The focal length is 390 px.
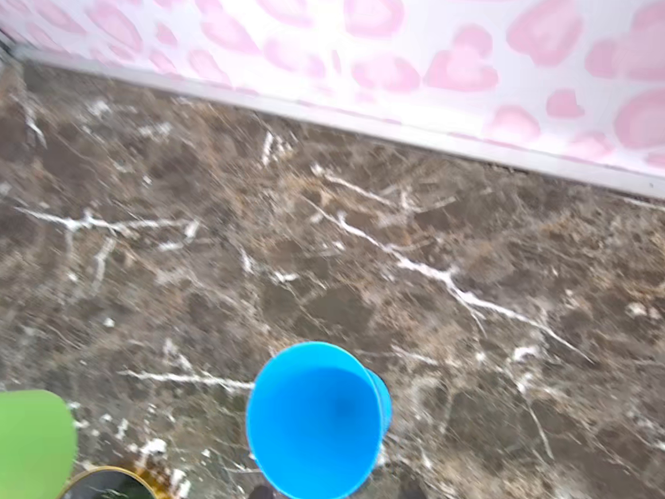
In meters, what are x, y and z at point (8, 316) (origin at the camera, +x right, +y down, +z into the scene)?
(-0.411, 0.081, 0.485)

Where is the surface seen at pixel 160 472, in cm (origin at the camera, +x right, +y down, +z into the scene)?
(-18.1, 22.2, 38.9)

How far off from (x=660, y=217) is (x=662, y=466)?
0.211m

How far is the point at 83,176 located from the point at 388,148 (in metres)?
0.405

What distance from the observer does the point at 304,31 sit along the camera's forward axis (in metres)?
0.408

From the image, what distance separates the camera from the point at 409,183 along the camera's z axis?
432 mm

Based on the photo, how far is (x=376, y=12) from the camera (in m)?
0.357

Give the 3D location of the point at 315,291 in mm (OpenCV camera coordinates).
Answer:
(-18, 44, 415)

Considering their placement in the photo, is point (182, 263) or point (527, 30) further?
point (182, 263)

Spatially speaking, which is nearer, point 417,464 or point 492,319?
point 417,464

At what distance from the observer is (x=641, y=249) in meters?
0.365

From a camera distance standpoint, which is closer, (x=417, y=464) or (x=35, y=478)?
(x=35, y=478)

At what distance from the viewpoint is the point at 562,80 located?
1.136 feet

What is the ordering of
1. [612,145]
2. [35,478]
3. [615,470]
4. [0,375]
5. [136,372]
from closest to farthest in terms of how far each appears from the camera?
[35,478], [615,470], [612,145], [136,372], [0,375]

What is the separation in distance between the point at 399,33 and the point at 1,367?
0.576 meters

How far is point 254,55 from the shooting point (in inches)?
18.51

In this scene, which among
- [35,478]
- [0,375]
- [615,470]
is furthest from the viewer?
[0,375]

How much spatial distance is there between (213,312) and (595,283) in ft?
1.285

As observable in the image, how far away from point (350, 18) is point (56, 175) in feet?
1.441

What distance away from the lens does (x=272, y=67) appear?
1.568 ft

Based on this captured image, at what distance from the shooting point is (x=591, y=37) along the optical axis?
11.98 inches

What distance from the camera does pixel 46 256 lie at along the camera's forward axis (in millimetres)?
501

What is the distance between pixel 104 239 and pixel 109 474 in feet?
0.852
